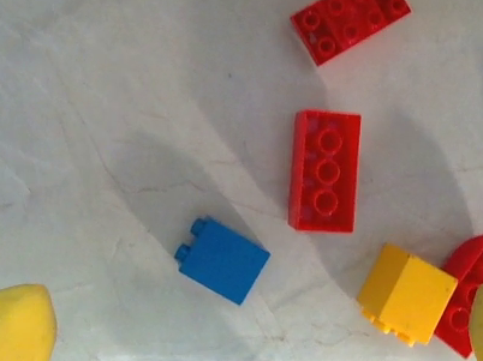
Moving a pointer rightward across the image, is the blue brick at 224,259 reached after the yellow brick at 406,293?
no
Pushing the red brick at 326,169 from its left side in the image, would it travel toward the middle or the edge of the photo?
the edge
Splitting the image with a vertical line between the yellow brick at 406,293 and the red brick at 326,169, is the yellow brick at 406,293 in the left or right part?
right
